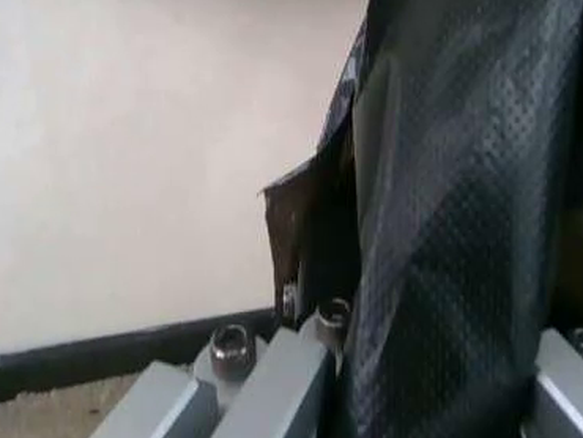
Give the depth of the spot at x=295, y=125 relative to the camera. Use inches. 18.7 in or so.
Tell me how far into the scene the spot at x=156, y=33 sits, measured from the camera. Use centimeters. Maybe 40.1 cm.
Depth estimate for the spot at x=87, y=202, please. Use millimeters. About 472 mm.
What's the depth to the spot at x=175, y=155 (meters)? 0.466 m, roughly.
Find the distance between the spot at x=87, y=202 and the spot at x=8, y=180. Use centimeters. Roughly 6.3 cm in a straight line.
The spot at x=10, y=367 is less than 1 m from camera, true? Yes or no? Yes.
